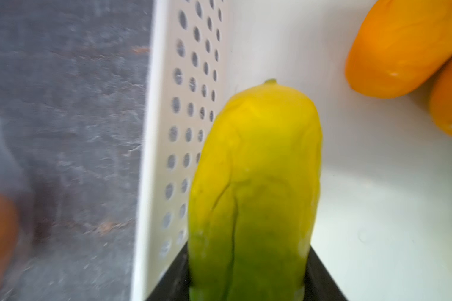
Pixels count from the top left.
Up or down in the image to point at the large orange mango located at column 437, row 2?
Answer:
up
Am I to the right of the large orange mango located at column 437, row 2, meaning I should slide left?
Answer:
nope
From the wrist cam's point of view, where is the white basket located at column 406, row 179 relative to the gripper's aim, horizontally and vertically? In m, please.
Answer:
right: 0.112 m, up: 0.002 m
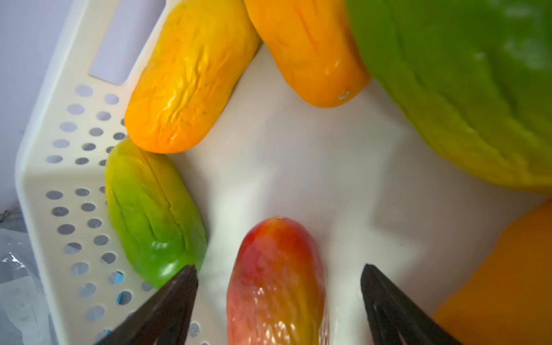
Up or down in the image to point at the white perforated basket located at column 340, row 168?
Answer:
up
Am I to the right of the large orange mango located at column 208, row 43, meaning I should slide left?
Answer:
yep
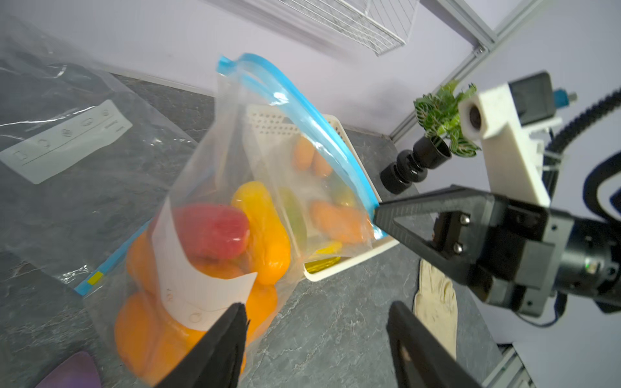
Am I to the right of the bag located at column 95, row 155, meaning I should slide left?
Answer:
yep
